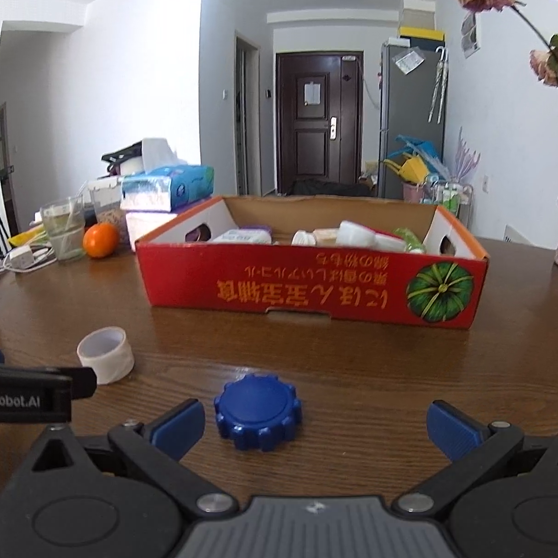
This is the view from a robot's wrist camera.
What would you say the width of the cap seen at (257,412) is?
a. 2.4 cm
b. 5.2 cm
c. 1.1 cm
b.

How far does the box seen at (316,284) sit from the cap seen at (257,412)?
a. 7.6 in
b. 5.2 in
b.

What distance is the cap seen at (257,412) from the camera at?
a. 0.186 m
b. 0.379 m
a.

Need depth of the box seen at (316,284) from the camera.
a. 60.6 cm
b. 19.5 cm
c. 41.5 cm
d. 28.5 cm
d.

